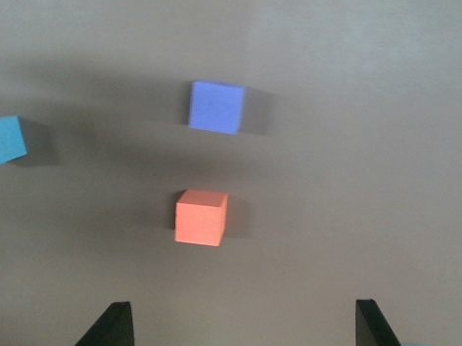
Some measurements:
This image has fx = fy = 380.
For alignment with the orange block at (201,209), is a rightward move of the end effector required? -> no
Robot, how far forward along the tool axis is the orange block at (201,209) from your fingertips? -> 0.359 m along the approach axis.
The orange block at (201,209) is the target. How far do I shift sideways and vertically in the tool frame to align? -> You'd move 0.080 m left and 0.037 m down.
